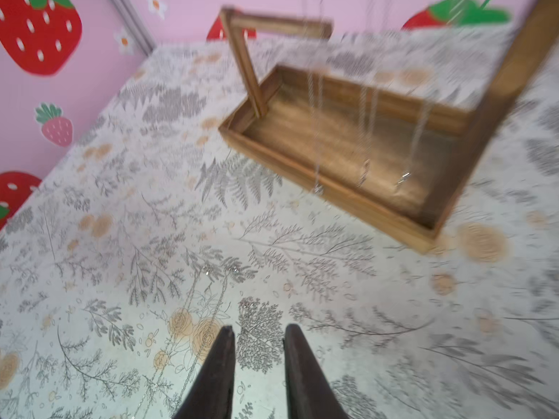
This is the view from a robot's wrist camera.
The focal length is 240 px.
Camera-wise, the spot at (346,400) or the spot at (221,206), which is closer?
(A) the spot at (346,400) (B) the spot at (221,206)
(A)
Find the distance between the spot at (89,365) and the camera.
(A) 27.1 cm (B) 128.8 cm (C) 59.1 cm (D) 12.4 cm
(A)
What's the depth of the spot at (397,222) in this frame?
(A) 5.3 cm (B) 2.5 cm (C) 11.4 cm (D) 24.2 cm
(D)
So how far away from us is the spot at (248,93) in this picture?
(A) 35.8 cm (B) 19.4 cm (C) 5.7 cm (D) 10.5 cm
(A)
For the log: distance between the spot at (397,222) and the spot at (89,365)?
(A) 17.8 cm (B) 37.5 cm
(B)
